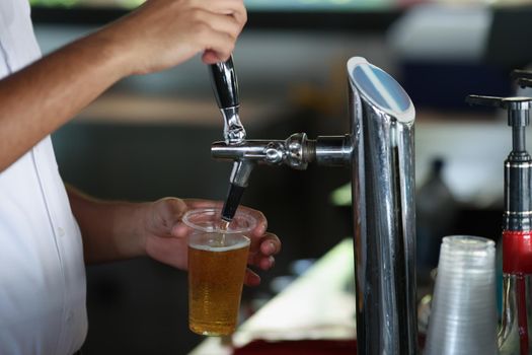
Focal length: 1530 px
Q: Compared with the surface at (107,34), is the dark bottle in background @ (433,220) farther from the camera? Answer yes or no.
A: yes
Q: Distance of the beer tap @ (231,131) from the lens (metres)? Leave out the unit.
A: 1.43
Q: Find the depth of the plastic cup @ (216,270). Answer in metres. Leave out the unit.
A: 1.47
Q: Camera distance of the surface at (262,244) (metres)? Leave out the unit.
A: 1.65
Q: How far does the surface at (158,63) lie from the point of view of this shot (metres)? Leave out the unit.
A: 1.46
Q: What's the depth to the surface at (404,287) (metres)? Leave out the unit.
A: 1.42
